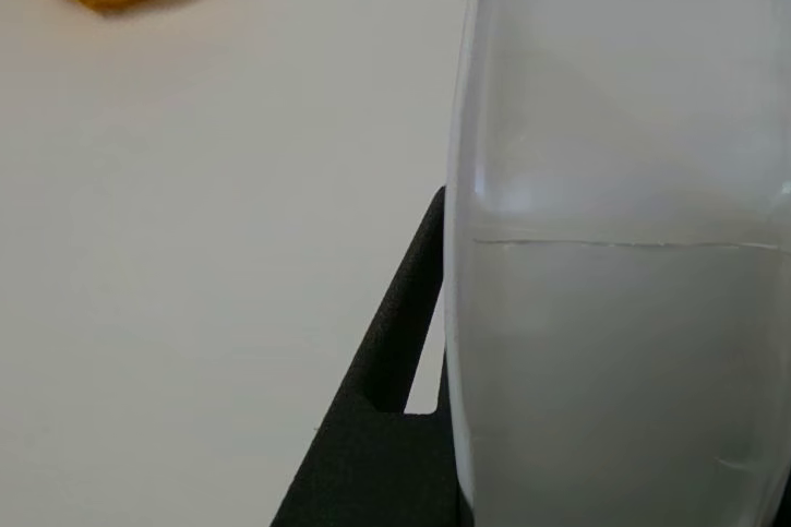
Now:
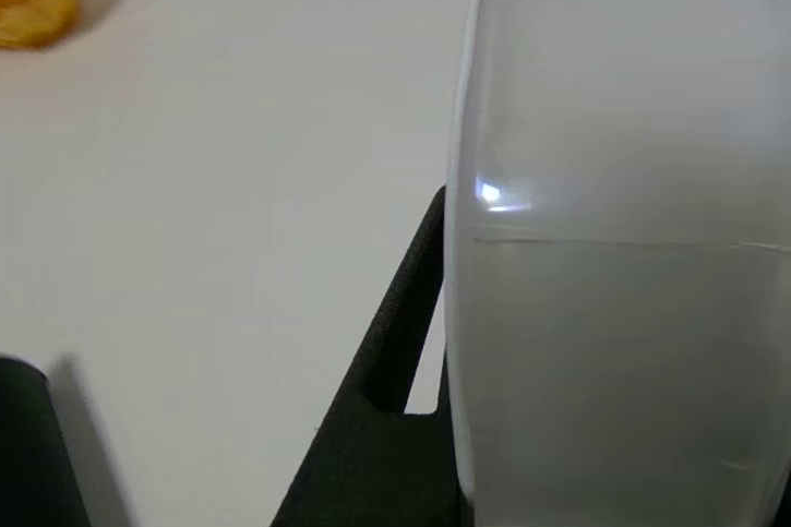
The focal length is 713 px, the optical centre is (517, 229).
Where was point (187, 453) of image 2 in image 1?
out of view
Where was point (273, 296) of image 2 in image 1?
out of view
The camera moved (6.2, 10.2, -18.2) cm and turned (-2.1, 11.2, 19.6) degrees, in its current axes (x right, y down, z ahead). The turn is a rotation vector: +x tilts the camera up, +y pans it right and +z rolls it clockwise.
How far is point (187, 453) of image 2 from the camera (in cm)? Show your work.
In image 1: out of view, so can't triangulate
Depth: about 29.3 cm
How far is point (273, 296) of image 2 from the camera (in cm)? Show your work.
In image 1: out of view, so can't triangulate
Depth: about 34.2 cm
